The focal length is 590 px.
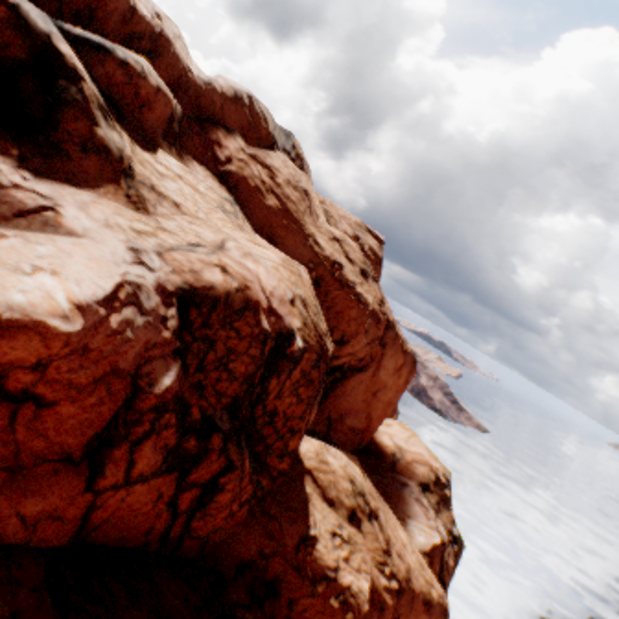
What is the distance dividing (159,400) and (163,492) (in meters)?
3.05

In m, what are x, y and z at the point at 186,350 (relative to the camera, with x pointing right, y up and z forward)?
(-3.69, -1.16, 17.51)

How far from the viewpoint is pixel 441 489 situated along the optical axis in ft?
149

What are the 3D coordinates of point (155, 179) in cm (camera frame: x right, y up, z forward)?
(-605, 509, 2202)

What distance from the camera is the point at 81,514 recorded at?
616 inches

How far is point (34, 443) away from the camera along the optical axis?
14551 millimetres

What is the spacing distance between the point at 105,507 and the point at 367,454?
30.5 meters

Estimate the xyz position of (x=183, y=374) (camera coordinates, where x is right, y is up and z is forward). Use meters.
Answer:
(-3.74, -1.82, 17.28)

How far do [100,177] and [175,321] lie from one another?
6.34 m

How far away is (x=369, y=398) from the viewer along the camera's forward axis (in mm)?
41810

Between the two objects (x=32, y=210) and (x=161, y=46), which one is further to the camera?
(x=161, y=46)

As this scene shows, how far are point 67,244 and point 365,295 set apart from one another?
21993mm

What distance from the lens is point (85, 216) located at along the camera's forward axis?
17525 millimetres

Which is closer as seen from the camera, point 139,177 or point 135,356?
point 135,356

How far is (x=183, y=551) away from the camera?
1993 centimetres

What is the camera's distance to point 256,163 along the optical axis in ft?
105

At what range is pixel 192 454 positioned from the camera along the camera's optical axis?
17311mm

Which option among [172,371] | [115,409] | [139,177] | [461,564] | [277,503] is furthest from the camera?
[461,564]

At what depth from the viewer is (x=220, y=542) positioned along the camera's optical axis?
21.3m

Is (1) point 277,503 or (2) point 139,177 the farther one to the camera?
(1) point 277,503

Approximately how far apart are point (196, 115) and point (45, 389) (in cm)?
2028

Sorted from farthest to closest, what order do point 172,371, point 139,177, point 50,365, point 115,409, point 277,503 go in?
point 277,503
point 139,177
point 172,371
point 115,409
point 50,365

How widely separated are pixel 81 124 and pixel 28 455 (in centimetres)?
1123
